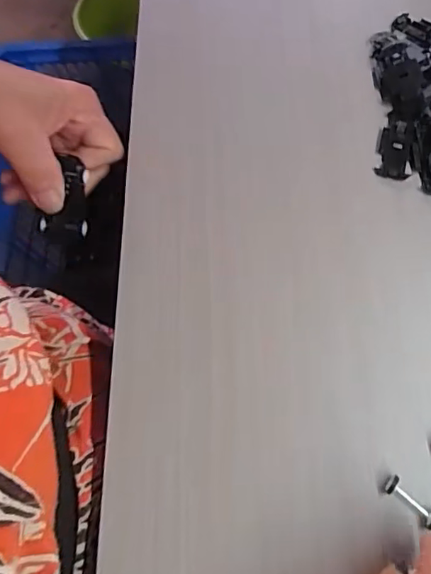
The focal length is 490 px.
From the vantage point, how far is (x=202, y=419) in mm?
338

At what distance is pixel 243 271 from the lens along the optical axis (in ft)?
1.192

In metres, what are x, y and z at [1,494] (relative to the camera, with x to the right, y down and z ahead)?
(-0.081, 0.079, 0.255)

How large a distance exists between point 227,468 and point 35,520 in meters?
0.100

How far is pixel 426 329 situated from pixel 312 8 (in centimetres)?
36.8

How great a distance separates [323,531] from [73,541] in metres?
0.136

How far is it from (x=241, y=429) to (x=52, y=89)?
9.68 inches

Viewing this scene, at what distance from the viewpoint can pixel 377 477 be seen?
0.297 metres

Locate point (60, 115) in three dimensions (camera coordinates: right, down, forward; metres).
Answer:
(-0.095, -0.116, 0.332)

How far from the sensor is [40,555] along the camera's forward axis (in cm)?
28.1

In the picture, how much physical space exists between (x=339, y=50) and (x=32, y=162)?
347 millimetres

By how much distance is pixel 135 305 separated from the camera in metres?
0.362

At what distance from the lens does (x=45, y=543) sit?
283 millimetres

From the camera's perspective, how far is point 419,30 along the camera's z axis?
377mm

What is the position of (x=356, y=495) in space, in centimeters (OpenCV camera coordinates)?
(8.5, 11.2, 29.7)

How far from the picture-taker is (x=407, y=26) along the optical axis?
0.381 m

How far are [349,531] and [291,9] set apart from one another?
47.3cm

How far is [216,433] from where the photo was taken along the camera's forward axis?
0.333 meters
